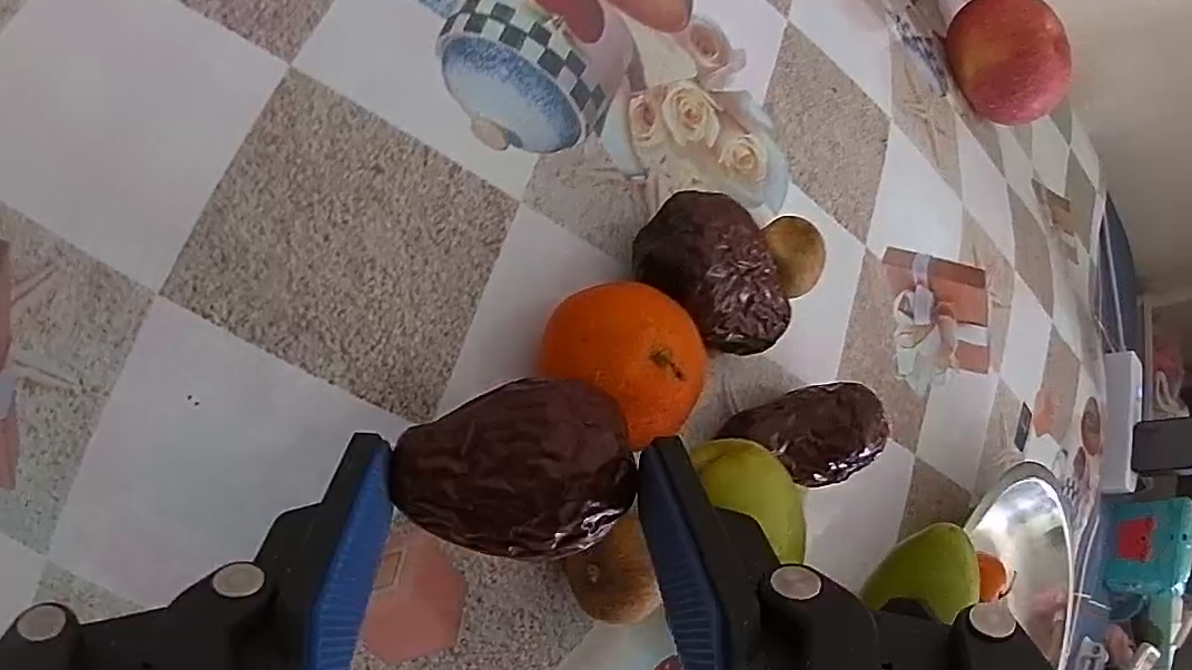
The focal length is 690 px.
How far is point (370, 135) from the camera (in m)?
0.156
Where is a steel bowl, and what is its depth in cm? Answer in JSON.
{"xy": [1018, 524], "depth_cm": 25.7}
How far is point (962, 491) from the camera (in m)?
0.252
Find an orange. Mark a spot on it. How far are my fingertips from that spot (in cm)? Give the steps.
Where the fingertips would meet: at (506, 448), depth ≈ 13.1 cm
Orange: at (622, 338), depth ≈ 14.2 cm
Ahead = object depth - fingertip depth = 14.2 - 13.1 = 1.1 cm
Right of the fingertips ≈ 2.4 cm
Down from the fingertips ≈ -2.0 cm
Straight-line distance = √(ahead² + right² + down²) = √(1.1² + 2.4² + (-2.0)²) = 3.3 cm
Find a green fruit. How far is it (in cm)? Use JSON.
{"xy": [740, 473], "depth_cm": 14.9}
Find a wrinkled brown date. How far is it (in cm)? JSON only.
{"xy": [530, 469], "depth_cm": 11.1}
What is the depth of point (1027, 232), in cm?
31.4
